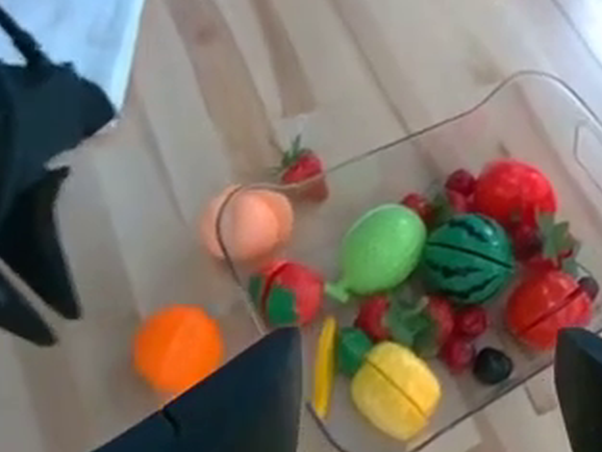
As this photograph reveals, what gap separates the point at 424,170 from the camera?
1.610 feet

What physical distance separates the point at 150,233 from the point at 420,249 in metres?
0.188

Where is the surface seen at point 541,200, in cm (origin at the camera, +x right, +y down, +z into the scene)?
(16.9, -1.8, 42.4)

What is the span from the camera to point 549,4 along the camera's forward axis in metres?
0.589

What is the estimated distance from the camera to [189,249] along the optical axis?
0.451m

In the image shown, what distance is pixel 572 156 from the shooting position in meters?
0.505

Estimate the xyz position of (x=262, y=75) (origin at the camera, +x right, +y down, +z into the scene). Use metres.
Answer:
(-0.029, -0.123, 0.529)

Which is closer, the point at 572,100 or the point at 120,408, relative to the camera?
the point at 120,408

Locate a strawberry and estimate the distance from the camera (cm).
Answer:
[297, 164], 45.7 cm

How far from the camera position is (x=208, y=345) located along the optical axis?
1.263 feet

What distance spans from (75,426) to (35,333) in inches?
3.78

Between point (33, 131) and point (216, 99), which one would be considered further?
point (216, 99)

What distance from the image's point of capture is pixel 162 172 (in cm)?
48.1

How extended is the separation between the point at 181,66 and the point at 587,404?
487mm

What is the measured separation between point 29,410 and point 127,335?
0.228ft

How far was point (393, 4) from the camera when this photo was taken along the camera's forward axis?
576mm

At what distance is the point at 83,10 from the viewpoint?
54.3cm

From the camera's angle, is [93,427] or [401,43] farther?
[401,43]
